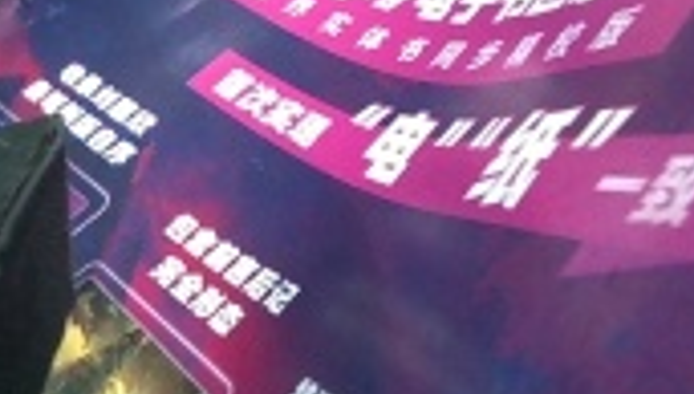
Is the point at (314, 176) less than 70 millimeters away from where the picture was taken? no
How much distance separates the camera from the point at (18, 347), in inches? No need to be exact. 3 inches
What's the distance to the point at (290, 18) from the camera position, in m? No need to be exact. 0.16 meters
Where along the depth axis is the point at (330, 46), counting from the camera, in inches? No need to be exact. 6 inches
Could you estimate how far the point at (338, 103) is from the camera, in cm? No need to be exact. 14 centimeters
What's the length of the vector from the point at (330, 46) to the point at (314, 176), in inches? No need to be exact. 1 inch
